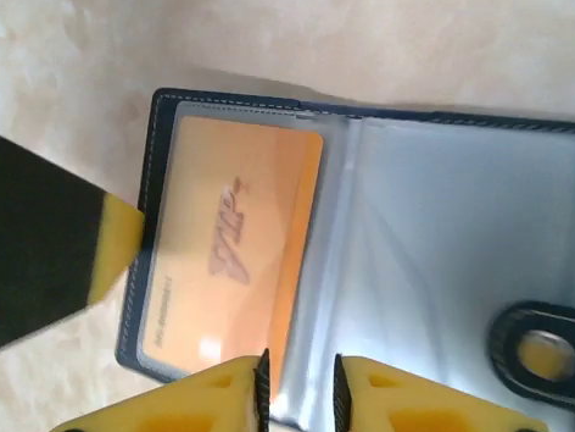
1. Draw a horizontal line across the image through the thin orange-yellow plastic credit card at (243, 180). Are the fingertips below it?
Yes.
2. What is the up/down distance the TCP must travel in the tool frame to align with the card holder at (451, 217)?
1.1 centimetres up.
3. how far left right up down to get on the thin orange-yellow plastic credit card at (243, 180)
1.9 centimetres to the left; 0.9 centimetres up.
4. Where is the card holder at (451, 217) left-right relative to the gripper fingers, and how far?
4.1 centimetres to the right.
